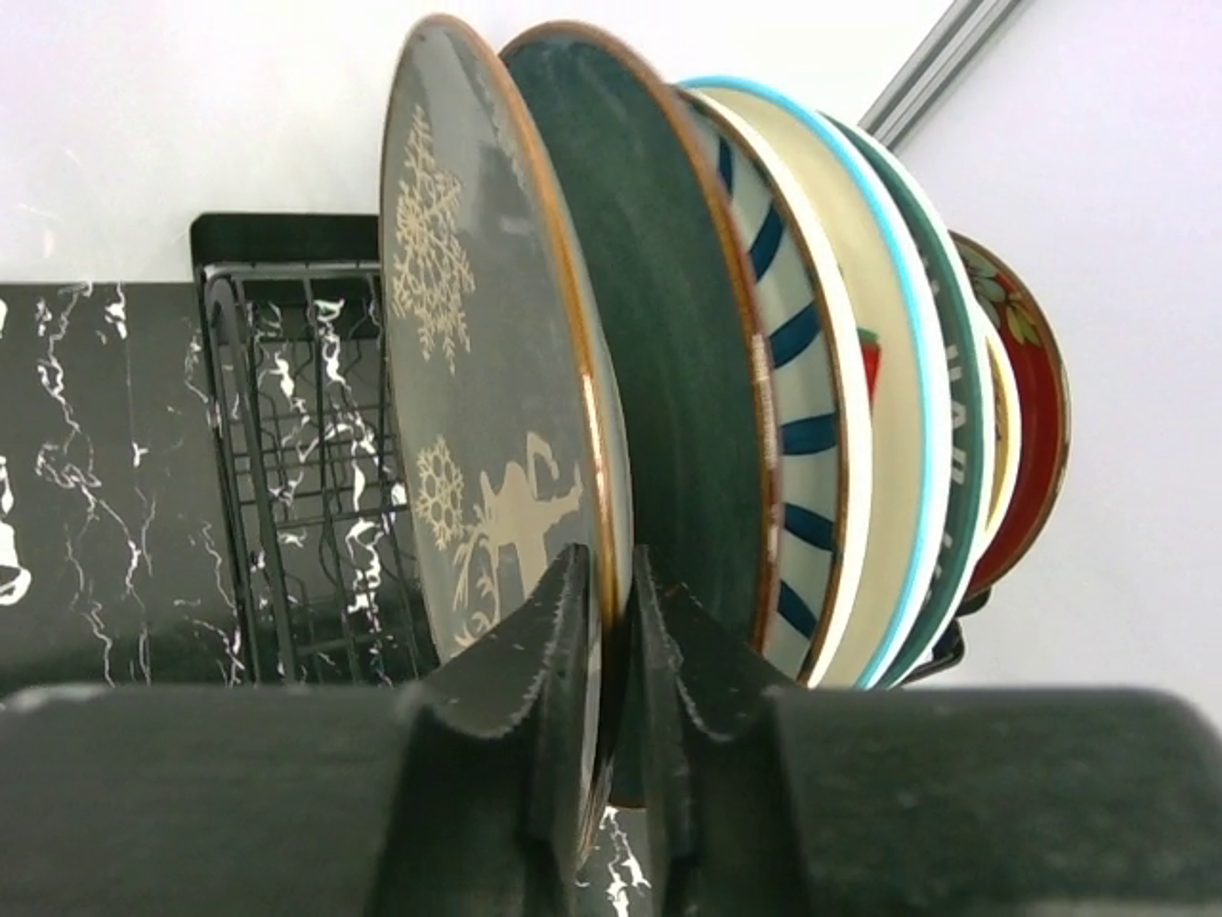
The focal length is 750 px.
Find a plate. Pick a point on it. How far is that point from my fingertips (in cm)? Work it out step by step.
Where the fingertips would meet: pixel (609, 564), depth ~ 14.9 cm
Plate: pixel (821, 400), depth ~ 15.1 cm
Forward = object depth - fingertip depth = 15.1 - 14.9 = 0.2 cm
Right of the fingertips ~ 4.3 cm
Down from the fingertips ~ -3.3 cm
Straight-line distance = sqrt(forward**2 + right**2 + down**2) = sqrt(0.2**2 + 4.3**2 + (-3.3)**2) = 5.4 cm
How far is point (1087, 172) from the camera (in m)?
0.462
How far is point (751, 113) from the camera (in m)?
0.182
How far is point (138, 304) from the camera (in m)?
0.502
